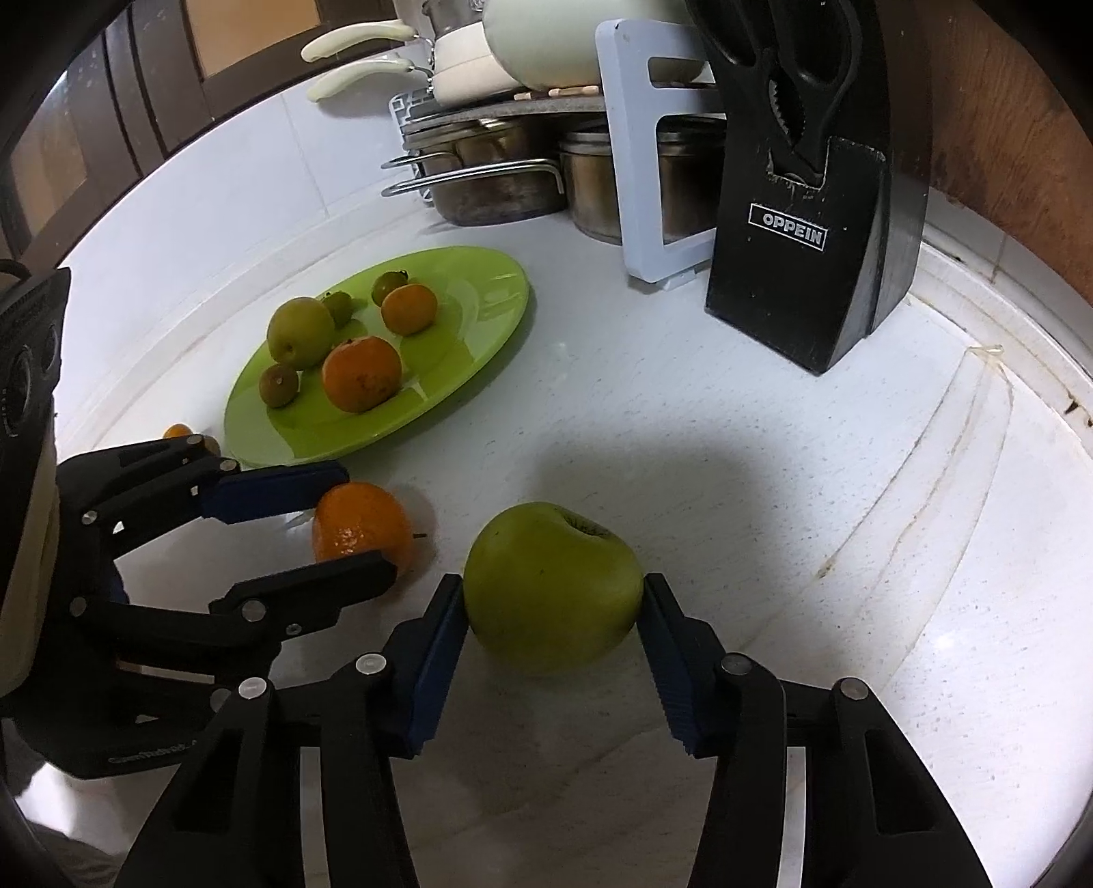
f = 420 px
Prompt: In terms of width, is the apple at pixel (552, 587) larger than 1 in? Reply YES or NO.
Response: YES

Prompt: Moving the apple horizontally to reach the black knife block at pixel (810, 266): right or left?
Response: right

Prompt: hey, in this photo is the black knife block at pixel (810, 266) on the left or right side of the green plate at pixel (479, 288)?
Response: right

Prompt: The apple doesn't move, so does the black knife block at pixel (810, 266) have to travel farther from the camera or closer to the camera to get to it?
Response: closer

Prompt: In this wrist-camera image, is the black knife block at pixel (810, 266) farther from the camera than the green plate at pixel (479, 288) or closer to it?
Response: closer

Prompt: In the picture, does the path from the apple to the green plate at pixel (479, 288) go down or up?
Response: up

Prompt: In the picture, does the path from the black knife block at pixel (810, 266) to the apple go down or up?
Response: down

